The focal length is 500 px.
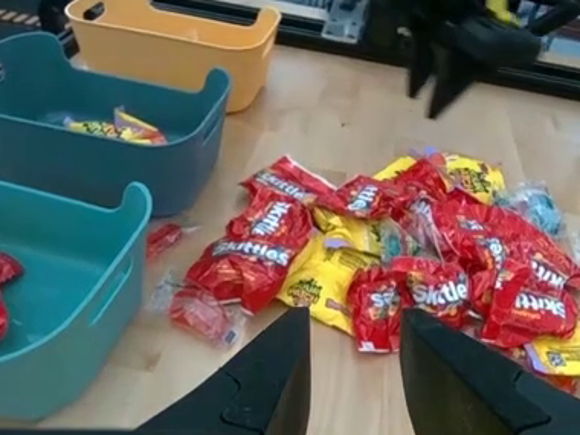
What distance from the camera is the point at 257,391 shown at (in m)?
0.066

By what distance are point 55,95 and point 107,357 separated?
298 mm

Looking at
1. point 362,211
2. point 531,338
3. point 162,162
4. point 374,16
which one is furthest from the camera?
point 374,16

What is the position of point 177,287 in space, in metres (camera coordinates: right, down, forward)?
(-0.077, 0.049, 0.345)

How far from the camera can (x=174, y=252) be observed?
37.9 cm

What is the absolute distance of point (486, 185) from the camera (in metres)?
0.469

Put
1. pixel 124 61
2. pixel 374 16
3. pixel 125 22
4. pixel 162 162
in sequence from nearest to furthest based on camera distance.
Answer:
pixel 162 162 < pixel 124 61 < pixel 125 22 < pixel 374 16

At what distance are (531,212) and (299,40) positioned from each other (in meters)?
0.419

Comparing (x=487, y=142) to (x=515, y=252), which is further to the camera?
(x=487, y=142)

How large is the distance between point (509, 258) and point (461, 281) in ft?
0.200

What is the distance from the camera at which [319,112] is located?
0.571 metres

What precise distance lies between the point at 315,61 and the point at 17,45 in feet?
1.178

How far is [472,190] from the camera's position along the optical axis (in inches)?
18.05

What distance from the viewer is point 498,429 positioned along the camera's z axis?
0.059m

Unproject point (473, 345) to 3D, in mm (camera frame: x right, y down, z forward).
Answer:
(32, 22, 82)

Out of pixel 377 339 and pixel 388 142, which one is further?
pixel 388 142

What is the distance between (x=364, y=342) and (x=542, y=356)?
118mm

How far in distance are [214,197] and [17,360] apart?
9.19 inches

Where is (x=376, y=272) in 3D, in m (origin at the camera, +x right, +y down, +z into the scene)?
(0.064, 0.041, 0.363)

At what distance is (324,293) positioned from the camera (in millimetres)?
347

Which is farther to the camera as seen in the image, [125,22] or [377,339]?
[125,22]

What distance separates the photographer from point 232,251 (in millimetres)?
354

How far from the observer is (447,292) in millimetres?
322
